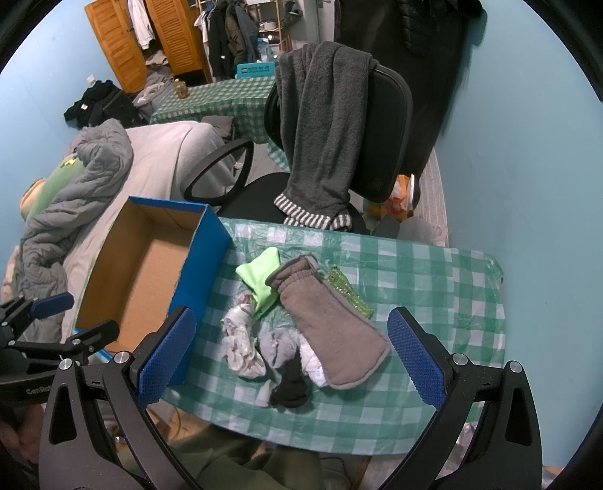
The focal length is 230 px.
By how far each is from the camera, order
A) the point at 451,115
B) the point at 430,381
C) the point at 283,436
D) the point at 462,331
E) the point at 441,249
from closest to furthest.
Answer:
the point at 430,381 < the point at 283,436 < the point at 462,331 < the point at 441,249 < the point at 451,115

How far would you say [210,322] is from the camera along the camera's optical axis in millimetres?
376

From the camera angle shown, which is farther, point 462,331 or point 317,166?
point 317,166

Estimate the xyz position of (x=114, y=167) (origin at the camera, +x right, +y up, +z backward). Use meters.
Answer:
(-0.880, 0.380, -0.861)

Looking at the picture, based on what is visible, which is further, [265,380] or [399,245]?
[399,245]

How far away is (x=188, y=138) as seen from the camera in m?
1.047

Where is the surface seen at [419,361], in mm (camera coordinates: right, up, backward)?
(52, -48, -75)

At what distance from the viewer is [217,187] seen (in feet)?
4.241

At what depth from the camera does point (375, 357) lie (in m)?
0.286

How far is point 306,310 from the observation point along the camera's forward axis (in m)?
0.301

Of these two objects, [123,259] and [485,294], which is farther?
[123,259]

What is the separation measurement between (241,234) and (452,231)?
68.8 cm

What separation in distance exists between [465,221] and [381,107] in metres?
0.436

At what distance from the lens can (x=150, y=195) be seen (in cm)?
90.4

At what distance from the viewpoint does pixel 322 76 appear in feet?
1.501

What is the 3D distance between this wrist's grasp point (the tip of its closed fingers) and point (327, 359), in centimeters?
18.9

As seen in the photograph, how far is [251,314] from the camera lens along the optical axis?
343 millimetres

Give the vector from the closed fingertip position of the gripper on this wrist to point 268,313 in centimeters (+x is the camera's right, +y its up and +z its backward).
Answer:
(-4.1, -7.9, -24.5)

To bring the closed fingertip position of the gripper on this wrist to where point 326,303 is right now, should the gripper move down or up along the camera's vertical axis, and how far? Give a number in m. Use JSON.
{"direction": "down", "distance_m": 0.047}

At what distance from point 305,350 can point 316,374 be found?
3.9 centimetres

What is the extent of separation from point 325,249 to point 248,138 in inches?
56.91

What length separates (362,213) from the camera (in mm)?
965

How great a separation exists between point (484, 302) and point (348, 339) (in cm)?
29.4

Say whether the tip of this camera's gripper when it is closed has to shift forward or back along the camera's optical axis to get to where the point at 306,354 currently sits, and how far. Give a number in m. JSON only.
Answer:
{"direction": "forward", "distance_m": 0.173}

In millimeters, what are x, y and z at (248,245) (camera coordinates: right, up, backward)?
(-82, -2, -432)

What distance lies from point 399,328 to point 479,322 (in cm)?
37.8

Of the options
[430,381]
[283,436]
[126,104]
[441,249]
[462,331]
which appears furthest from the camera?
[126,104]
